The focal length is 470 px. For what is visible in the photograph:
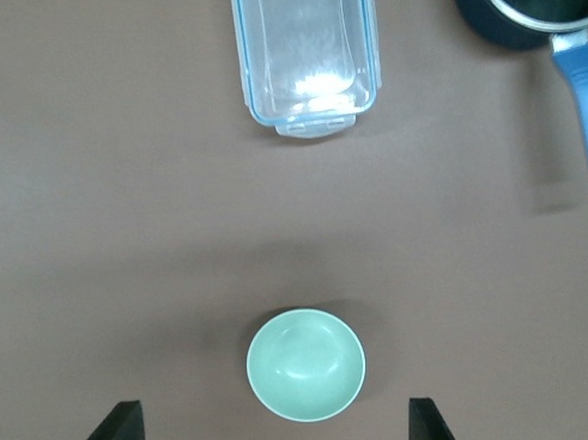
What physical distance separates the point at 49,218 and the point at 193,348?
0.235 metres

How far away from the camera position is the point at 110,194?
0.559 metres

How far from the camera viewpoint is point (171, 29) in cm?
53.5

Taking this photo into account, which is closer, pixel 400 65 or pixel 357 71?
pixel 357 71

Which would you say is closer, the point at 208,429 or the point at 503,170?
the point at 503,170

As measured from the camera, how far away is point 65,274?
572 mm

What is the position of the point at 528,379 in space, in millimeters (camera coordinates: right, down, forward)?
(289, 196, 550)

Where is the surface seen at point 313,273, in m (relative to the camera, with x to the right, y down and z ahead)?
(0.023, 0.064, 0.554)

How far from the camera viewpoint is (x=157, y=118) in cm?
54.6

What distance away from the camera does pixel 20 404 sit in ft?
1.948

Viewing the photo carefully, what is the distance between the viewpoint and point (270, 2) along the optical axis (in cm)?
47.5

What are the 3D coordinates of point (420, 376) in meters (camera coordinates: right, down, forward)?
(0.157, 0.193, 0.558)

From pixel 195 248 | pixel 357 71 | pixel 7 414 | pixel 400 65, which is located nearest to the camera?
pixel 357 71

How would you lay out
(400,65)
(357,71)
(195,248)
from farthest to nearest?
(195,248)
(400,65)
(357,71)

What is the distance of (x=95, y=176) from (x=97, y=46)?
0.149 meters

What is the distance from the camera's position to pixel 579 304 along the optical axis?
0.537 metres

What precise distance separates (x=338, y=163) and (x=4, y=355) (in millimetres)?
486

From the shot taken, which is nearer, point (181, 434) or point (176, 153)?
point (176, 153)

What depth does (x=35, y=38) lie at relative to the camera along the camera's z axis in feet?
1.790

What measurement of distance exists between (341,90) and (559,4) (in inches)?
8.96

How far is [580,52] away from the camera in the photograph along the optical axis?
442 mm

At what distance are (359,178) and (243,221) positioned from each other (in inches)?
5.72

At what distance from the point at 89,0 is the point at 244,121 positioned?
0.221 meters
